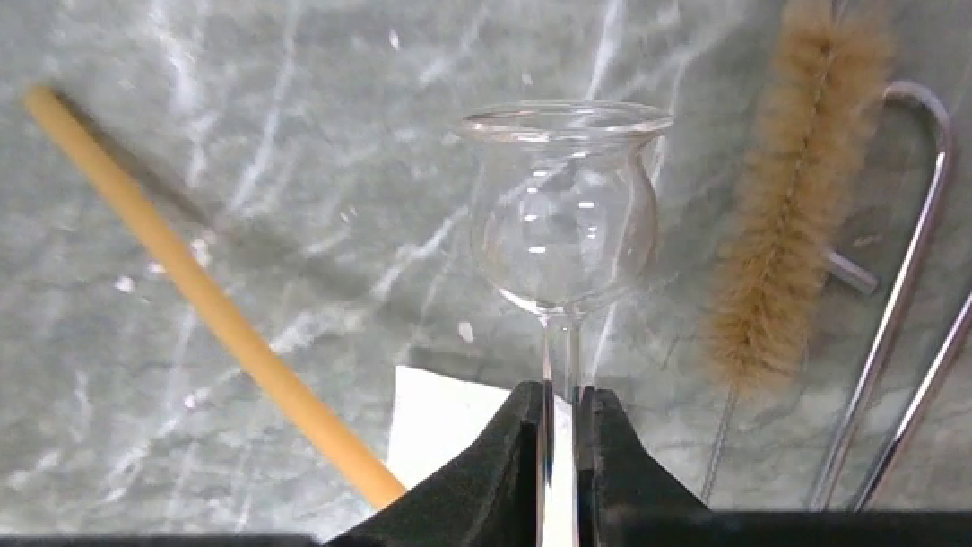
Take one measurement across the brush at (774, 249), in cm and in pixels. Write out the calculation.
Actual size: about 2.6 cm
Edges: (731, 238), (831, 265)
Apparent size = sqrt((831 - 731)^2 + (265 - 238)^2) = 104 px
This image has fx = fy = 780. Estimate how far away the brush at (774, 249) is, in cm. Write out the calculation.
Distance = focal length * actual size / apparent size = 780 * 2.6 / 104 = 19.5 cm
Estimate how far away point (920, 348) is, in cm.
19.5
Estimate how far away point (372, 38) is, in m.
0.194
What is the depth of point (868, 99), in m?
0.188
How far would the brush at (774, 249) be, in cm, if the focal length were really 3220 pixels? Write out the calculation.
Distance = focal length * actual size / apparent size = 3220 * 2.6 / 104 = 80.5 cm
